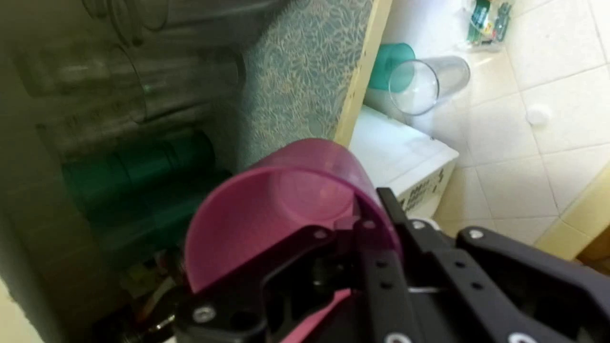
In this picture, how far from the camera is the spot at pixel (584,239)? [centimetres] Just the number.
55.9
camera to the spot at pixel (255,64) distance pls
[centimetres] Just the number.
42.2
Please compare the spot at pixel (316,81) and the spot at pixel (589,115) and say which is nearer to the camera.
spot at pixel (316,81)
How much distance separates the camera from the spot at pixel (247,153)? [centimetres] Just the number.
51.1
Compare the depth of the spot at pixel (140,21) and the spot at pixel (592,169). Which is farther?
spot at pixel (592,169)
